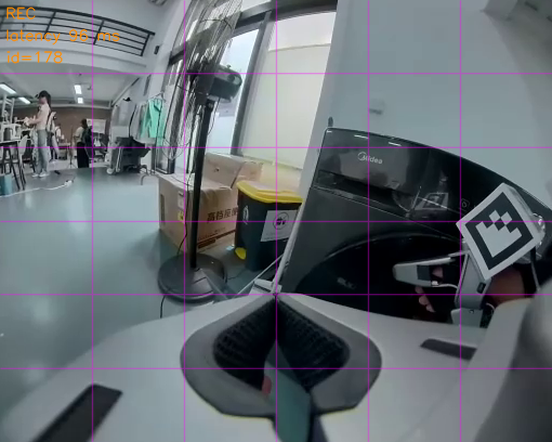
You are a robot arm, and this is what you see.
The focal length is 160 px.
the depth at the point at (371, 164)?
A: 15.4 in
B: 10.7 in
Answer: B
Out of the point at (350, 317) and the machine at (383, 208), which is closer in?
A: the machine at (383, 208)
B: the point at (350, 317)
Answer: B
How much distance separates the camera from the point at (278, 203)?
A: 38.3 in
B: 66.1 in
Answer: A
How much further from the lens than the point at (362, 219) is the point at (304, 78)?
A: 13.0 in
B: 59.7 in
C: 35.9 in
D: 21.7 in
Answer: C
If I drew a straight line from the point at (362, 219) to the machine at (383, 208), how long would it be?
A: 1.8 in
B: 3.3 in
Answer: A
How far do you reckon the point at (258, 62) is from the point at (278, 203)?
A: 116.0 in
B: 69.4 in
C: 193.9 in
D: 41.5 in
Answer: B
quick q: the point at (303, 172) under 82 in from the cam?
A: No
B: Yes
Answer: B
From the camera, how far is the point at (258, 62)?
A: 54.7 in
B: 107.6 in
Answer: A
